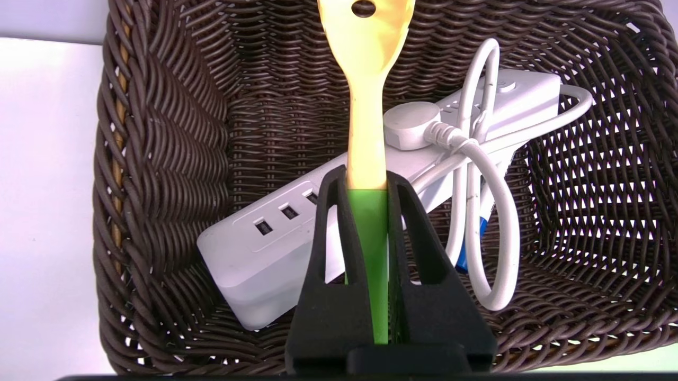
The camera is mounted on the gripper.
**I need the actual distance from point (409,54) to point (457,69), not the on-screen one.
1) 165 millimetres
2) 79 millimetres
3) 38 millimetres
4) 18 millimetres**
3

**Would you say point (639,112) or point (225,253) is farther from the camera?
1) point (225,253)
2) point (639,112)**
2

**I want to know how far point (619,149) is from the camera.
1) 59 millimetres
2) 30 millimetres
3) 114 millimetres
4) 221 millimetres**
4

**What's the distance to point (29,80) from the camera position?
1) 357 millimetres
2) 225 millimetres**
2

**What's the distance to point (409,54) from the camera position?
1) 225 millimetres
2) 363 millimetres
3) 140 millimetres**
1

